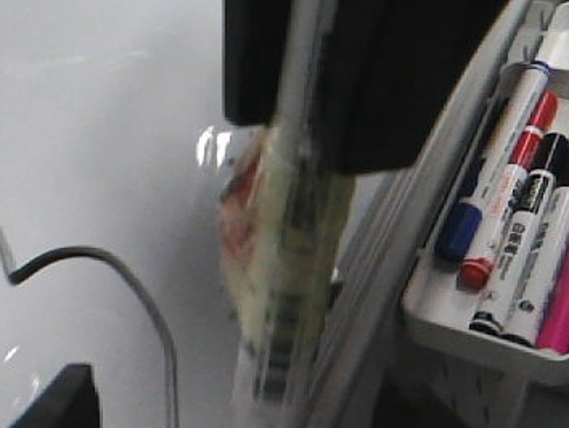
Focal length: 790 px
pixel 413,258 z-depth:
26.9 centimeters
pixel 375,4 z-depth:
10.8 centimeters
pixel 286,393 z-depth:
14.7 centimeters
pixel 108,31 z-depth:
22.7 centimeters
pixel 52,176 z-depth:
20.5 centimeters
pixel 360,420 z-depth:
23.4 centimeters
